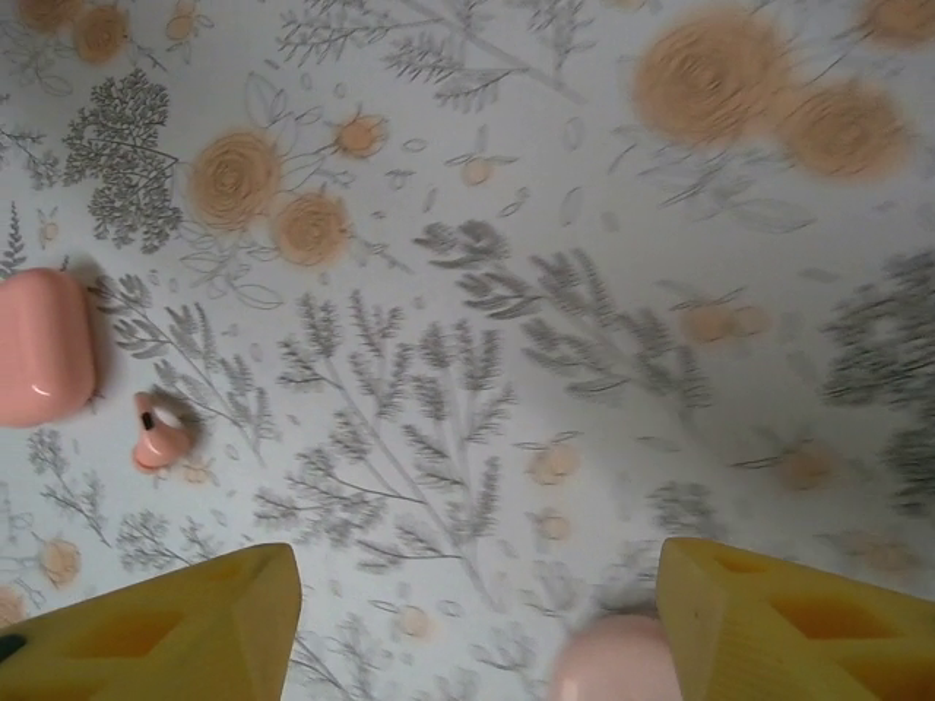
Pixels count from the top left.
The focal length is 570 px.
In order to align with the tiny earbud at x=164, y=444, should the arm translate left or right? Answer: left
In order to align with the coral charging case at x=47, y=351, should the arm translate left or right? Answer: left
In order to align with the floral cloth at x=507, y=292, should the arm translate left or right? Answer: right
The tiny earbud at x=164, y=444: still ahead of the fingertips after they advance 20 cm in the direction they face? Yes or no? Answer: No.
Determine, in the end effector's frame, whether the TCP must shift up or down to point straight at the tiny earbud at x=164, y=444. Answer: down
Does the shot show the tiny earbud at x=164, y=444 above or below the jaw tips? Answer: Above.
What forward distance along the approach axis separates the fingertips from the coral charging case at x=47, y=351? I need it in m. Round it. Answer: 0.12
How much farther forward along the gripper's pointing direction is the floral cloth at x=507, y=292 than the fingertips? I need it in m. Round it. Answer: 0.11
